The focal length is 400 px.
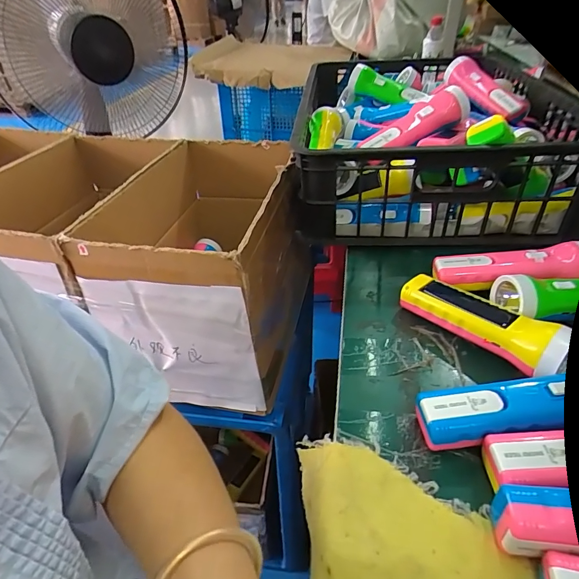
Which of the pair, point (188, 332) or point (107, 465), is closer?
point (107, 465)

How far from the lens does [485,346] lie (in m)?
0.372

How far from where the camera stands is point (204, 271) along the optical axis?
41.5 centimetres

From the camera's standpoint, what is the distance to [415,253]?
53.0 centimetres

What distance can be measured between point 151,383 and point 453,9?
1326 millimetres

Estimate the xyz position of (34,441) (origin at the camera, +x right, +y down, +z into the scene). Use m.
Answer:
(-0.119, 0.071, 0.186)

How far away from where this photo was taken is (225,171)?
0.718 meters

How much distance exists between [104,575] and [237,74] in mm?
1355

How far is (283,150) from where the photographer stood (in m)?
0.663

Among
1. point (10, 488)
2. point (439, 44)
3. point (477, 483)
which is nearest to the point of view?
point (10, 488)

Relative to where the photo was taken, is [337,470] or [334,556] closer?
[334,556]

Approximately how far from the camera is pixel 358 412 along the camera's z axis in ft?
1.133

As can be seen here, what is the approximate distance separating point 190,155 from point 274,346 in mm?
393

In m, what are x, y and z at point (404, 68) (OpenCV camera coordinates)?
(0.232, -0.448, 0.811)

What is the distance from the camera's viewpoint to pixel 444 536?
10.40 inches

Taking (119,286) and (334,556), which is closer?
(334,556)

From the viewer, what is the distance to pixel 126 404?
9.94 inches

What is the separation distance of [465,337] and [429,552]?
0.195 meters

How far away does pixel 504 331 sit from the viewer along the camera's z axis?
0.356 metres

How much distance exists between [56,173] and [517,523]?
88.6cm

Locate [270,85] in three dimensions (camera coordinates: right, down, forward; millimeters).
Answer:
(-60, -658, 1290)

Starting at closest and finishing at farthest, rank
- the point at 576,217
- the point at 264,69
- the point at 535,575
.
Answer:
the point at 535,575 → the point at 576,217 → the point at 264,69

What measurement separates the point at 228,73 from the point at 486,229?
1.095 metres
